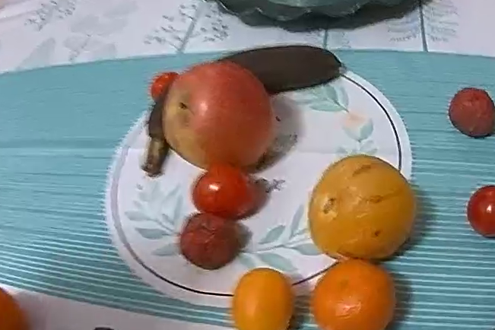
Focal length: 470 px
Prompt: Cutting away the image from the bottom up, is the apple gone before the tomato at pixel (492, 205)?
Response: no

Prompt: Would making a life-size cutout of the tomato at pixel (492, 205) as large as the apple really is require scaling it up?
Response: yes

Prompt: Moving your eyes upward from the bottom of the picture, which do you hit first: the apple or the tomato at pixel (492, 205)?
Response: the tomato

Prompt: Does a tool sliding straight from the apple to the tomato at pixel (492, 205) move toward the image's right edge?
Response: yes

Prompt: Were the tomato at pixel (492, 205) exchanged with an item placed at the very middle of the picture, in which direction, left or right, would the tomato at pixel (492, 205) be carried?
Response: left

Prompt: Which would need the larger protective sleeve, the apple or the tomato at pixel (492, 205)?
Response: the apple

